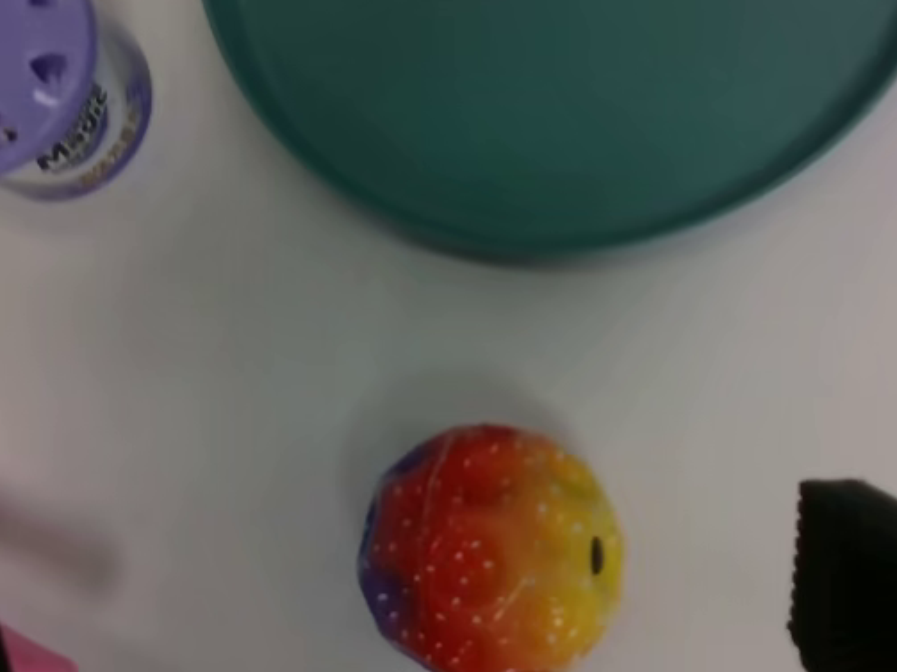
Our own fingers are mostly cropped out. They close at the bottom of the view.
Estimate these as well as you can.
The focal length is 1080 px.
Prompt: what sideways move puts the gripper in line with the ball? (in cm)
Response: Right by 1.7 cm

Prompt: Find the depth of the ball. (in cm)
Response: Approx. 25.5 cm

